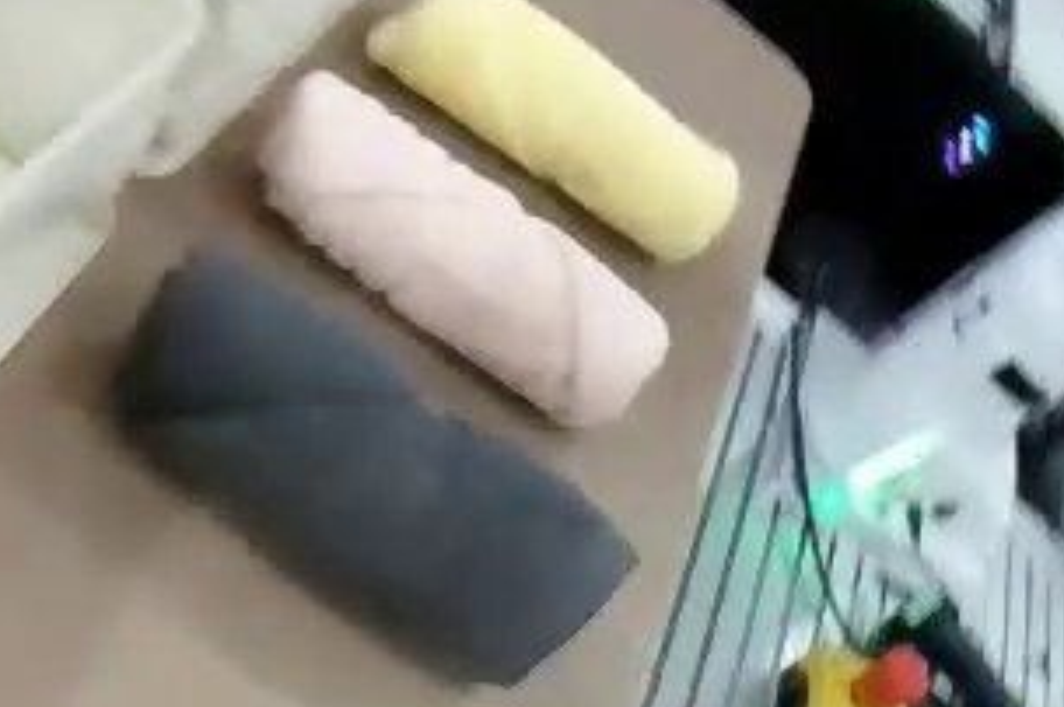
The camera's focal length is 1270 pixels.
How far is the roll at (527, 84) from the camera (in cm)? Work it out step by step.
Physical size: about 21.7 cm
Edge pixels: (415, 5), (723, 224)
Apparent size = sqrt((723 - 415)^2 + (224 - 5)^2) = 378 px
Depth = focal length * physical size / apparent size = 1270 * 21.7 / 378 = 72.9 cm
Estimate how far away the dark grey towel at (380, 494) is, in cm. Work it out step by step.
Physical size: about 20.6 cm
Edge pixels: (139, 326), (575, 631)
Apparent size = sqrt((575 - 139)^2 + (631 - 326)^2) = 532 px
Depth = focal length * physical size / apparent size = 1270 * 20.6 / 532 = 49.2 cm
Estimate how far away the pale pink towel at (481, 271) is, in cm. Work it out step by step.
Physical size: about 21.4 cm
Edge pixels: (273, 128), (642, 382)
Apparent size = sqrt((642 - 273)^2 + (382 - 128)^2) = 448 px
Depth = focal length * physical size / apparent size = 1270 * 21.4 / 448 = 60.7 cm
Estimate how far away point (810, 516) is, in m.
1.003
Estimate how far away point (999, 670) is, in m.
0.968
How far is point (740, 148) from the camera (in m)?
0.909
